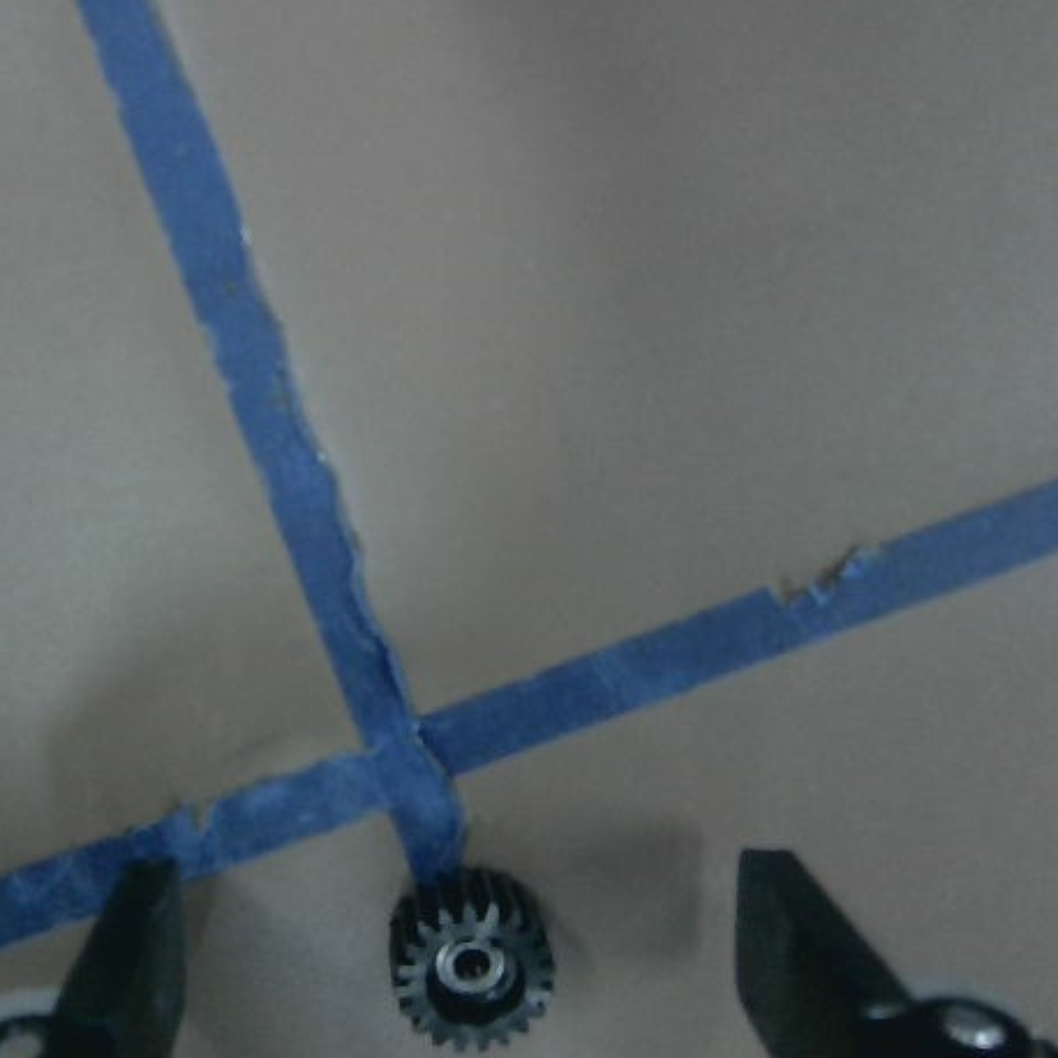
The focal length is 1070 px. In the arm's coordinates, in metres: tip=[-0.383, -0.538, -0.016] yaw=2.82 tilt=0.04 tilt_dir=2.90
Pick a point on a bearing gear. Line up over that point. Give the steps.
Bearing gear: at (470, 948)
Where the gripper would land: (454, 891)
Gap right in the picture ≈ 0.000 m
Gap up in the picture ≈ -0.001 m
Picture right, in the arm's axes = (cos(yaw), sin(yaw)) = (cos(2.82), sin(2.82)) = (-0.949, 0.316)
Picture up, in the arm's axes = (-sin(yaw), cos(yaw)) = (-0.316, -0.949)
Move = gap right × picture right + gap up × picture up = 0.000 × (-0.949, 0.316) + (-0.001) × (-0.316, -0.949) = (0.000, 0.001) m
Goal = tip + move = (-0.383, -0.538) + (0.000, 0.001) = (-0.383, -0.537) m
Length of the move = √(0.000² + 0.001²) = 0.001 m
Already lined up (within 0.02 m)? 0.001 < 0.02, so yes
